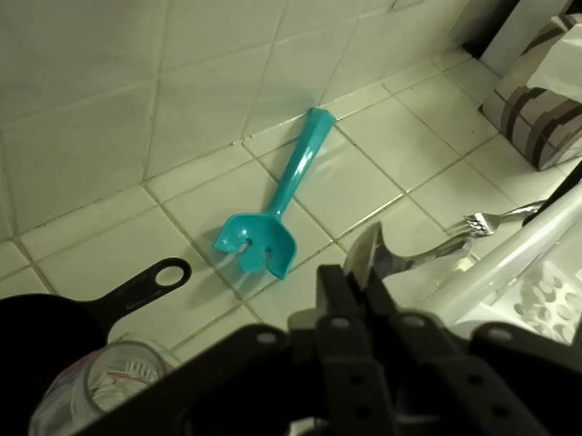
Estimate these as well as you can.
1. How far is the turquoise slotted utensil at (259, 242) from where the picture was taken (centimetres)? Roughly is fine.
44cm
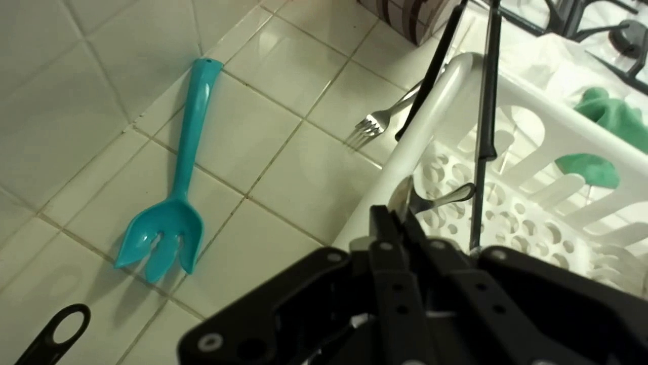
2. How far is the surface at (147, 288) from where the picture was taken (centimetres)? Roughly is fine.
31cm
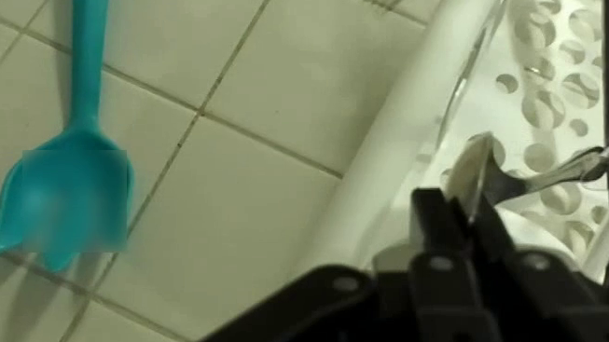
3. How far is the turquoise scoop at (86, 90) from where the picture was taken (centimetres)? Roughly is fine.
37cm
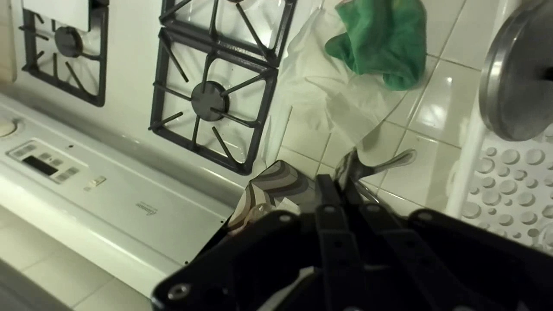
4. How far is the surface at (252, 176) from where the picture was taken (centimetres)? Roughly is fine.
65cm
